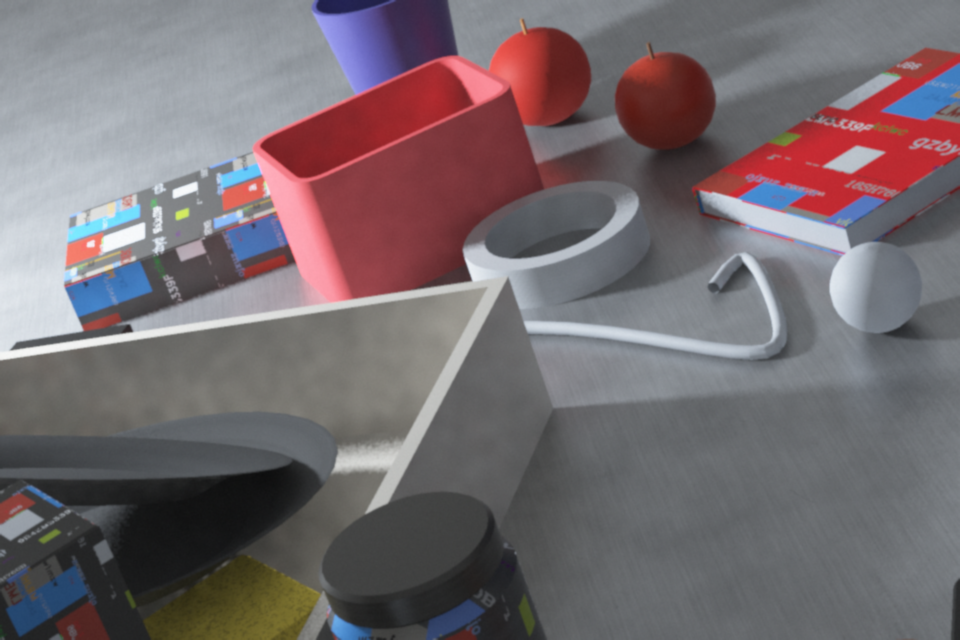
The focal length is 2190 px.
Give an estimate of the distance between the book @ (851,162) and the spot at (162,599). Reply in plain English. Estimated: 43.5 cm.
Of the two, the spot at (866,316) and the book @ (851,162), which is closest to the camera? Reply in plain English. The spot at (866,316) is closer.
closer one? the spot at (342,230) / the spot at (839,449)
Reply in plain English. The nearer one is the spot at (839,449).
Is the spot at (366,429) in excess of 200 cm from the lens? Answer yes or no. No
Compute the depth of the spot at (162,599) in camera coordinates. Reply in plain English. The spot at (162,599) sits about 101.8 cm away.
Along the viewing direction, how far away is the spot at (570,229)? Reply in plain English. It's about 124.7 cm away.
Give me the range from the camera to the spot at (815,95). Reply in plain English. Somewhere near 131.1 cm.
